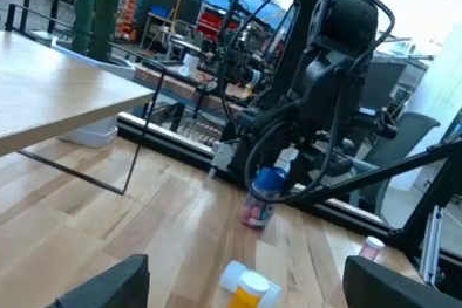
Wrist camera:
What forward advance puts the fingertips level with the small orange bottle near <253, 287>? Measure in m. ~0.188 m
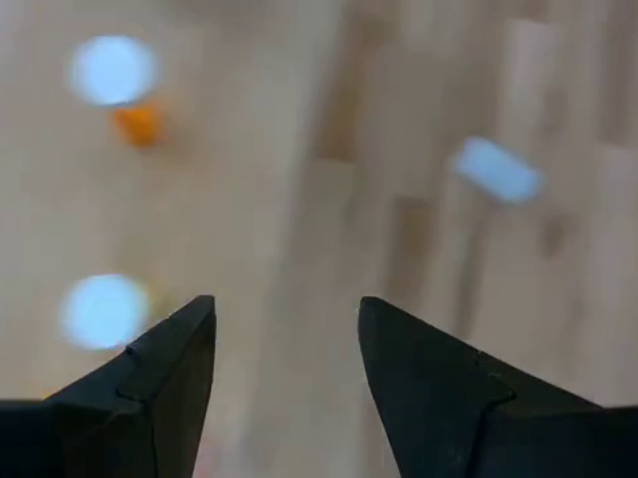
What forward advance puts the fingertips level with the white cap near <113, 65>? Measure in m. ~0.074 m
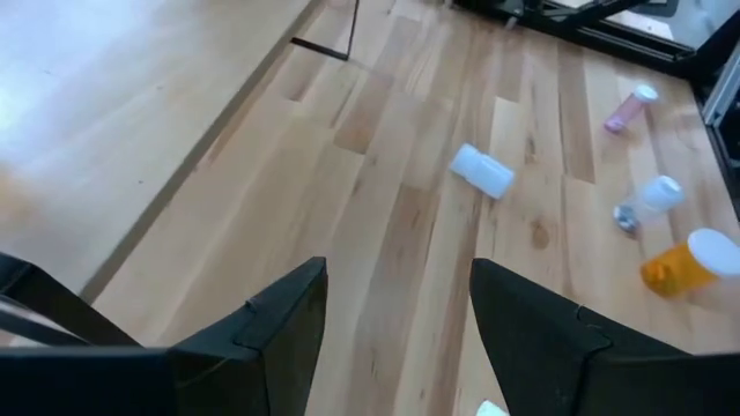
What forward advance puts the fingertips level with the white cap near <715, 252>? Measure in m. ~0.197 m
